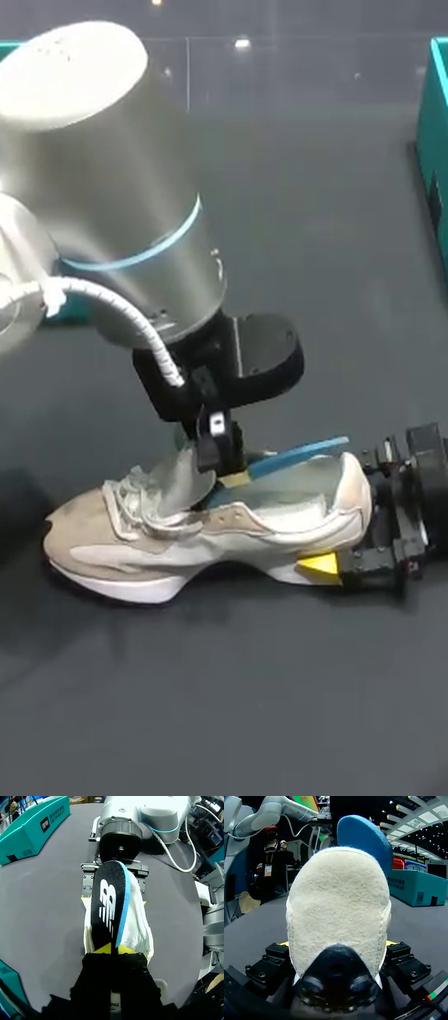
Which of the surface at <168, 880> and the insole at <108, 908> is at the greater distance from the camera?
the surface at <168, 880>
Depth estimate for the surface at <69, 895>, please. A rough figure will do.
22 centimeters
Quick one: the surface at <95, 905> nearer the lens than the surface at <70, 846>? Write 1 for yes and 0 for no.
1
